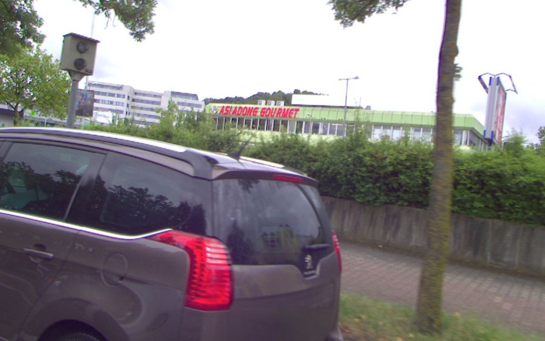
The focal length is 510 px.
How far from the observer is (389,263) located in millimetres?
9378

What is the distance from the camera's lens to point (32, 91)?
174 ft

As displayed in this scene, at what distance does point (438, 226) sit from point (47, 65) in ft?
186

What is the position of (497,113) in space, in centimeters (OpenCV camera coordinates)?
(1072, -260, 2470)

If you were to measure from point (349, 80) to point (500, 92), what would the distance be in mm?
9966

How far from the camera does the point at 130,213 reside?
2507mm

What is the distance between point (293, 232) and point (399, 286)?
5739 millimetres

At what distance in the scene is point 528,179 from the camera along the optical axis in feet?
31.9

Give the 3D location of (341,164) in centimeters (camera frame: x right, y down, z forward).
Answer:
(155, -12, 1153)

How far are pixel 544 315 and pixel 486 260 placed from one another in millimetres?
3476

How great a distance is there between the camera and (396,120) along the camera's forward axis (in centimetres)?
5713

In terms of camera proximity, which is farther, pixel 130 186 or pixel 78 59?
pixel 78 59

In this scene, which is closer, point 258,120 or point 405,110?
point 405,110

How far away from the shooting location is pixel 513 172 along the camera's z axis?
10.0m

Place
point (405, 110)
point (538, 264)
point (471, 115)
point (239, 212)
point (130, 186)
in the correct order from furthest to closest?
point (405, 110), point (471, 115), point (538, 264), point (130, 186), point (239, 212)

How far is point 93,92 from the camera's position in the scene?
16929 mm

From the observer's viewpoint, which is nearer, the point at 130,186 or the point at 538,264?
the point at 130,186

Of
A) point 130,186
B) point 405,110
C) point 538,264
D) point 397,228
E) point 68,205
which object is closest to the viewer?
point 130,186

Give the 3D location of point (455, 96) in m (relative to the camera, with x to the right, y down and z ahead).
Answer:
(1.78, -0.69, 5.06)

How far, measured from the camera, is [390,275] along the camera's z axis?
8.22m

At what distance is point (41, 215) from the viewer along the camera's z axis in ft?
10.4

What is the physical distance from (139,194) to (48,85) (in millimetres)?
56383

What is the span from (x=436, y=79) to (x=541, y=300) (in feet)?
14.5
